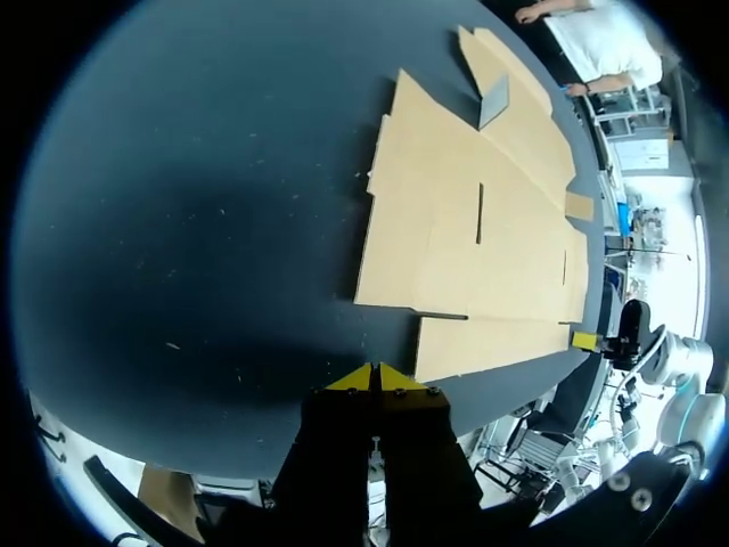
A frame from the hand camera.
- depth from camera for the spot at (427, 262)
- 5.1 in.
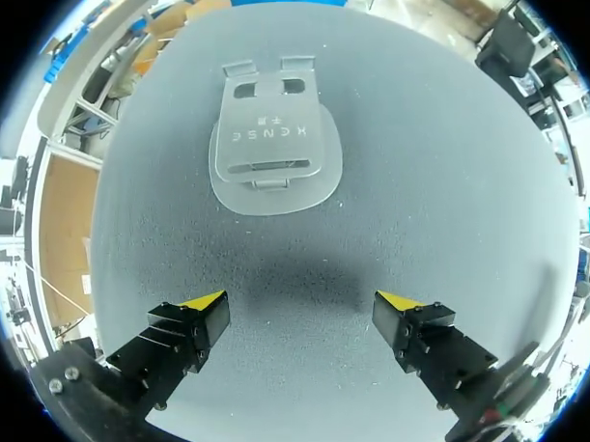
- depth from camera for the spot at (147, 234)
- 4.8 in.
